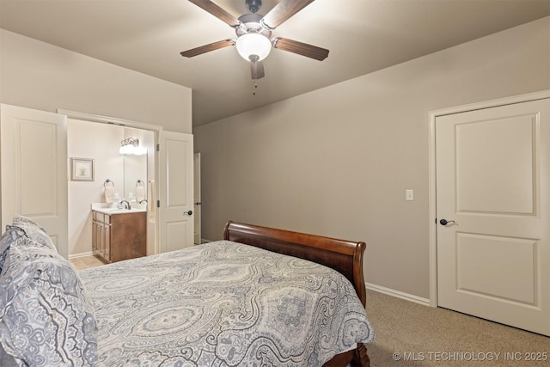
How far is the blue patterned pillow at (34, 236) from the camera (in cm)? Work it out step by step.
Edge pixels: (13, 218), (57, 251)
Real size ≈ 29.3 cm
Size in the image = sqrt((57 - 13)^2 + (251 - 218)^2) = 55 px
Focal length ≈ 260 px
Depth = focal length * real size / size in the image = 260 * 29.3 / 55 = 138.5 cm
